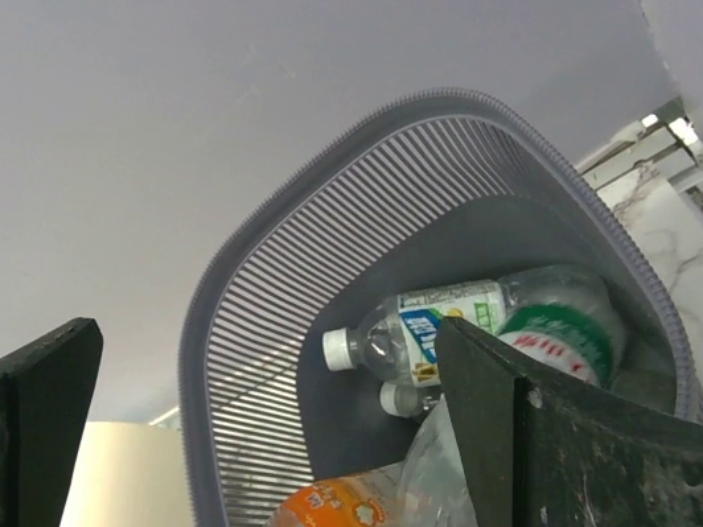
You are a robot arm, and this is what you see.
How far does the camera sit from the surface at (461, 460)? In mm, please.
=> 134 millimetres
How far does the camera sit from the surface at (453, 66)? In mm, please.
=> 456 millimetres
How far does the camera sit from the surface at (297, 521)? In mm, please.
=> 267 millimetres
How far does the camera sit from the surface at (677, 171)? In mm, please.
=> 532 millimetres
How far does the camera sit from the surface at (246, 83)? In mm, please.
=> 421 millimetres
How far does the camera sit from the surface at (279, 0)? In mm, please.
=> 377 millimetres
